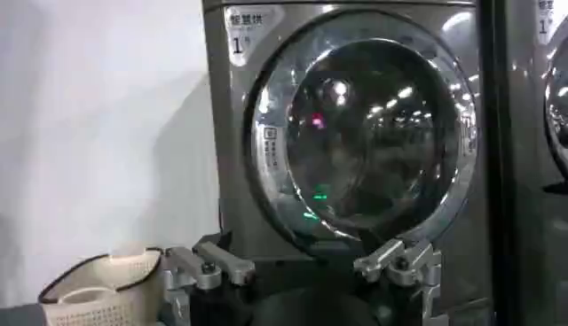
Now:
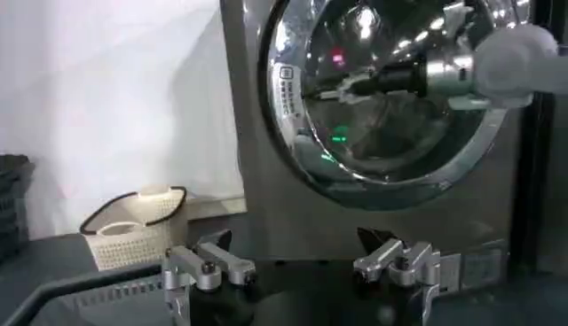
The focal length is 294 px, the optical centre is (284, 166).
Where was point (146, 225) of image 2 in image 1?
[117, 291]
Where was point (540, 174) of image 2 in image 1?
[511, 229]
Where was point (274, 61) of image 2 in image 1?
[258, 123]
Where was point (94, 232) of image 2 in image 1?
[55, 300]
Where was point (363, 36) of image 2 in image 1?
[339, 103]
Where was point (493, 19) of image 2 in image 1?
[452, 91]
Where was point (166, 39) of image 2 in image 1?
[153, 102]
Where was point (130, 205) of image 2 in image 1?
[99, 268]
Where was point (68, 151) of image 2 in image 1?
[38, 210]
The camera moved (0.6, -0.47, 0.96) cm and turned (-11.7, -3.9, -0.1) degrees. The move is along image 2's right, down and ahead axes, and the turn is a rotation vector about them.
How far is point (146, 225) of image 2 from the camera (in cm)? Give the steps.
Match in image 1: (117, 291)
Lens distortion: small
With the camera's turn undone = (117, 291) rotated by (11.7, 3.9, 0.1) degrees = (151, 222)
Shift in x = 151 − 146 = 5 px, too small to triangulate
Depth ≈ 80.9 cm
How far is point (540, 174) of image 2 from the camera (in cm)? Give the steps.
Match in image 1: (511, 229)
Lens distortion: small
With the camera's turn undone = (511, 229) rotated by (11.7, 3.9, 0.1) degrees = (539, 170)
Shift in y = 170 − 174 = -4 px, too small to triangulate
Depth ≈ 69.9 cm
